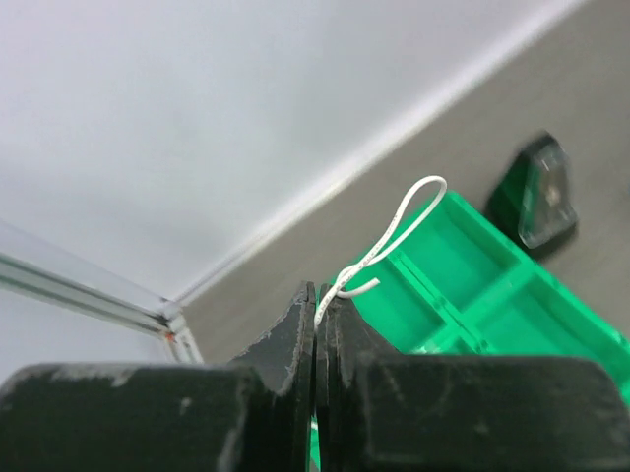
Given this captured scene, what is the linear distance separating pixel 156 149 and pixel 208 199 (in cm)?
12.4

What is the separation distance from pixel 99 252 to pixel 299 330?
0.611 meters

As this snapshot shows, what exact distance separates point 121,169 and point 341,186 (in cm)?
35.6

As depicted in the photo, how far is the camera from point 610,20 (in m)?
0.697

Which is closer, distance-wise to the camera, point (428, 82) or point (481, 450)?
point (481, 450)

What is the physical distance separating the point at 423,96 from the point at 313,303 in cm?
70.4

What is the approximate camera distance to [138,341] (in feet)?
2.360

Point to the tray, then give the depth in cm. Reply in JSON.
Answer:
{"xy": [504, 296], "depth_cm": 50.4}

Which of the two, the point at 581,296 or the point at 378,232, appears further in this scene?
the point at 378,232

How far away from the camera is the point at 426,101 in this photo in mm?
747

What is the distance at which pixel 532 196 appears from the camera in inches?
18.78

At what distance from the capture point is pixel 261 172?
0.677 m

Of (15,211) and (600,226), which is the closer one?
(15,211)

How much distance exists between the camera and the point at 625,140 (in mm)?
609

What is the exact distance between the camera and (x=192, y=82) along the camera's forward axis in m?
0.515

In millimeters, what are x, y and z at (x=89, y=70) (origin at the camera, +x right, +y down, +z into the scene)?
(-236, -173, 450)

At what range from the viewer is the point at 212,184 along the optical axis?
2.110ft

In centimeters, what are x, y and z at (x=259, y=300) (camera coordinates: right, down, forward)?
(-9.2, 10.8, 71.5)
